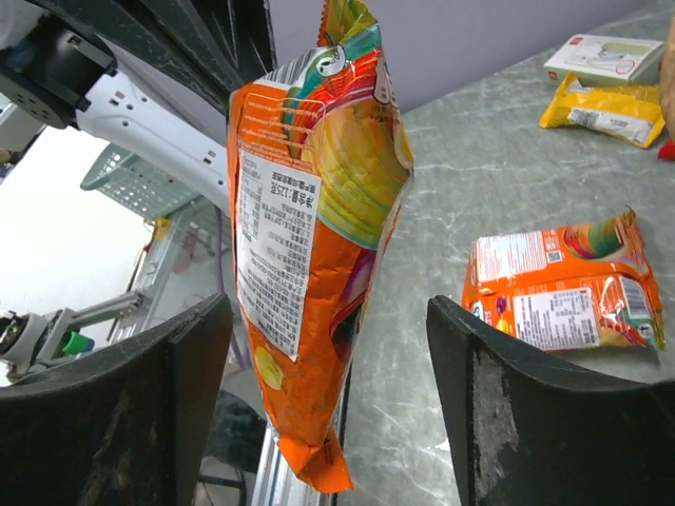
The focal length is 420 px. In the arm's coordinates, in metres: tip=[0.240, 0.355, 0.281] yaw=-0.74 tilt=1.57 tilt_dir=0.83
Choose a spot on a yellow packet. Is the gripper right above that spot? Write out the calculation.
Yellow packet: pixel (624, 113)
Spot straight below the gripper: (336, 296)
Error right in the image ≈ 0.182 m
Error up in the image ≈ 0.290 m
Image right, in the arm's axes = (cos(yaw), sin(yaw)) = (cos(-0.74), sin(-0.74)) = (0.738, -0.674)
Image up, in the arm's axes = (-sin(yaw), cos(yaw)) = (0.674, 0.738)
Move = error right * image right + error up * image up = 0.182 * (0.738, -0.674) + 0.290 * (0.674, 0.738) = (0.330, 0.091) m
Target = tip + move = (0.240, 0.355) + (0.330, 0.091) = (0.570, 0.446) m
Distance to move = sqrt(0.330^2 + 0.091^2) = 0.342 m
Lined up (within 0.02 m)? 0.342 >= 0.02, so no
